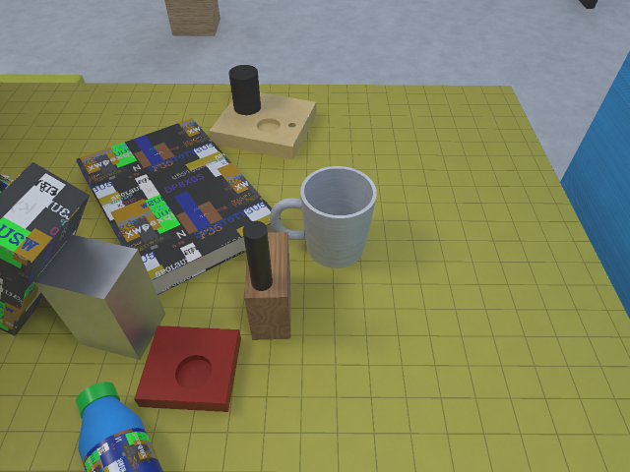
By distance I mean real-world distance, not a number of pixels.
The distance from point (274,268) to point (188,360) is 110 millimeters.
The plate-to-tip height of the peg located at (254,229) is 66 millimeters.
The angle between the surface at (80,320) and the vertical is 0°.
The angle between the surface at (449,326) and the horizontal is 0°.
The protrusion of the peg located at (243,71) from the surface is 53 millimeters.
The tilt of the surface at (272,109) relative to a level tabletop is 0°.
